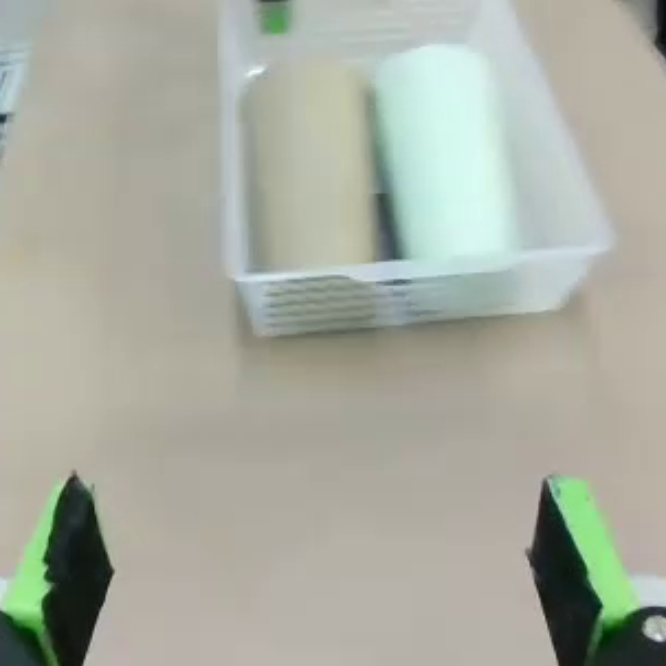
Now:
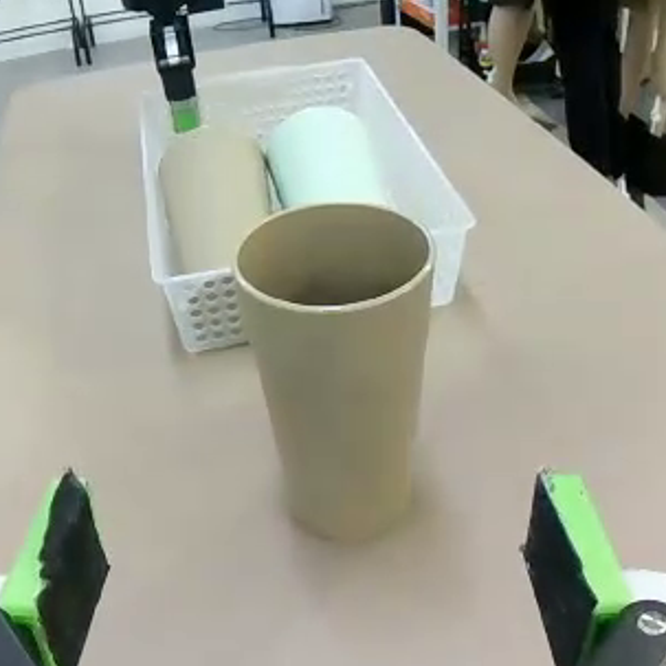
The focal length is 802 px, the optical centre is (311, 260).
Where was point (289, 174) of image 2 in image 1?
[395, 129]
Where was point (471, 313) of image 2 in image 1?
[577, 315]
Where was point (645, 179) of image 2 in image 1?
out of view
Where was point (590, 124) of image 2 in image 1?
out of view
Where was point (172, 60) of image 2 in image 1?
out of view
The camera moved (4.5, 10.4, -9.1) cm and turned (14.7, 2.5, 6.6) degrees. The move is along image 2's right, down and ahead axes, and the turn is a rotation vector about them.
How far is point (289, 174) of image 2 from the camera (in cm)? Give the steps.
In image 1: (395, 129)
Lens distortion: small
Corrected for the turn = (395, 129) rotated by (-14.7, -2.5, -6.6) degrees = (355, 329)
Disparity in y = 329 − 174 = 155 px
Pixels from centre = 329 − 260 = 69 px
Depth = (focal length × move down − pixels from centre × move ahead) / disparity = (802 × 10.4 − 69 × (-9.1)) / 155 = (8340.8 − (-627.9)) / 155 = 8968.7 / 155 = 57.9 cm
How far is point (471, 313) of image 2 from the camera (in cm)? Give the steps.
In image 1: (577, 315)
Lens distortion: too large to triangulate
Depth by eye ≈ 55.1 cm
